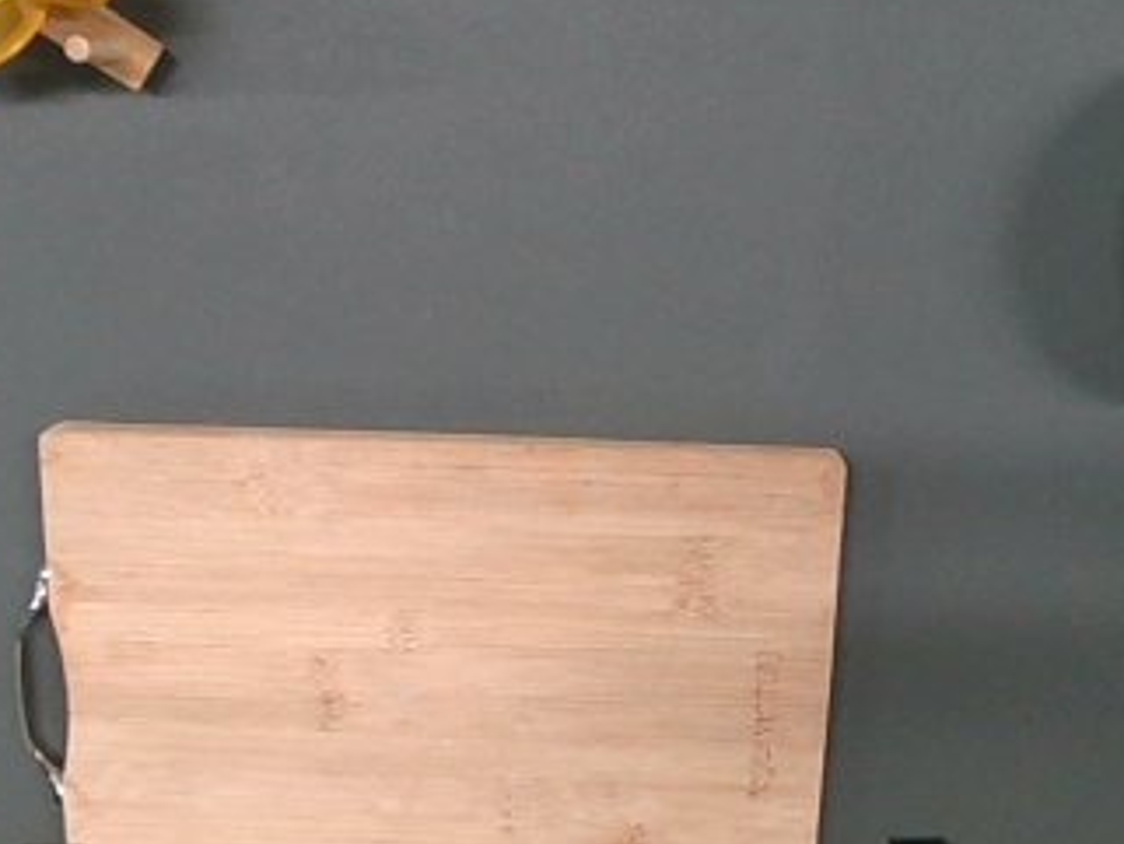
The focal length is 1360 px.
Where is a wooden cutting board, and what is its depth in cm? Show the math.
Position in the image: (421, 698)
Edge pixels: (69, 684), (825, 711)
Span in the image = sqrt((825 - 69)^2 + (711 - 684)^2) = 756 px
Physical span ≈ 32.4 cm
Depth = focal length * physical span / span in the image = 1360 * 32.4 / 756 = 58.3 cm
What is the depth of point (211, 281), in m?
0.55
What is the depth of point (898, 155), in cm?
53.4
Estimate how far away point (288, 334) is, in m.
0.56
